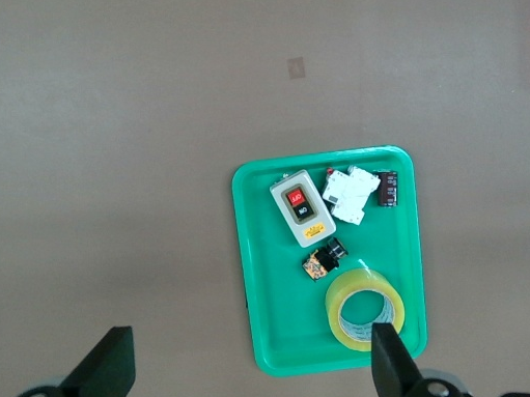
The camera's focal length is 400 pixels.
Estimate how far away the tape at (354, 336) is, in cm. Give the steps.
Actual span ≈ 10.4 cm
Edge pixels: (331, 327), (393, 289)
Apparent span = √((393 - 331)² + (327 - 289)²) = 73 px
Distance from the camera = focal length · actual span / apparent span = 400 · 10.4 / 73 = 57.0 cm
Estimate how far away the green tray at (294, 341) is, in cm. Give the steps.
Actual span ≈ 26.4 cm
Edge pixels: (244, 271), (419, 250)
Apparent span = √((419 - 244)² + (271 - 250)²) = 176 px
Distance from the camera = focal length · actual span / apparent span = 400 · 26.4 / 176 = 60.0 cm
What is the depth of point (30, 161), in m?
0.595
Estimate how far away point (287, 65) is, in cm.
58.3
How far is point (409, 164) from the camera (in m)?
0.582
